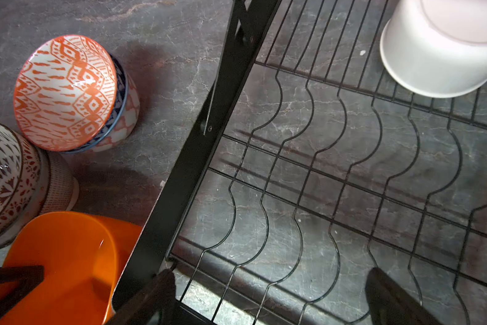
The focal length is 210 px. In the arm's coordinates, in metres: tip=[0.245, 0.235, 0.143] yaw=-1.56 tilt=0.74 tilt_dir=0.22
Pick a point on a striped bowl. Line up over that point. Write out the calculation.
Striped bowl: at (60, 188)
Spot straight below the gripper: (289, 247)
Gap right in the picture ~ -0.236 m
Gap up in the picture ~ 0.058 m
Picture right, in the arm's axes = (cos(yaw), sin(yaw)) = (cos(-1.56), sin(-1.56)) = (0.011, -1.000)
Picture up, in the arm's axes = (-sin(yaw), cos(yaw)) = (1.000, 0.011)
Move = gap right * picture right + gap up * picture up = -0.236 * (0.011, -1.000) + 0.058 * (1.000, 0.011) = (0.055, 0.237) m
Target = tip + move = (0.245, 0.235) + (0.055, 0.237) = (0.300, 0.472) m
Distance to move = sqrt(0.055**2 + 0.237**2) = 0.243 m
Lined up before moving (within 0.02 m)? 0.243 >= 0.02, so no
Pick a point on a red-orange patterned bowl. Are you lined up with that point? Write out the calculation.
Red-orange patterned bowl: at (65, 91)
Spot straight below the gripper: (289, 247)
Gap right in the picture ~ -0.260 m
Gap up in the picture ~ 0.167 m
Picture right, in the arm's axes = (cos(yaw), sin(yaw)) = (cos(-1.56), sin(-1.56)) = (0.011, -1.000)
Picture up, in the arm's axes = (-sin(yaw), cos(yaw)) = (1.000, 0.011)
Move = gap right * picture right + gap up * picture up = -0.260 * (0.011, -1.000) + 0.167 * (1.000, 0.011) = (0.164, 0.262) m
Target = tip + move = (0.245, 0.235) + (0.164, 0.262) = (0.409, 0.497) m
Distance to move = sqrt(0.164**2 + 0.262**2) = 0.309 m
Lined up (within 0.02 m)? 0.309 >= 0.02, so no
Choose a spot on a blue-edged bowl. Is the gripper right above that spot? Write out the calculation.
Blue-edged bowl: at (130, 111)
Spot straight below the gripper: (289, 247)
Gap right in the picture ~ -0.167 m
Gap up in the picture ~ 0.135 m
Picture right, in the arm's axes = (cos(yaw), sin(yaw)) = (cos(-1.56), sin(-1.56)) = (0.011, -1.000)
Picture up, in the arm's axes = (-sin(yaw), cos(yaw)) = (1.000, 0.011)
Move = gap right * picture right + gap up * picture up = -0.167 * (0.011, -1.000) + 0.135 * (1.000, 0.011) = (0.133, 0.168) m
Target = tip + move = (0.245, 0.235) + (0.133, 0.168) = (0.378, 0.403) m
Distance to move = sqrt(0.133**2 + 0.168**2) = 0.214 m
Lined up (within 0.02 m)? 0.214 >= 0.02, so no
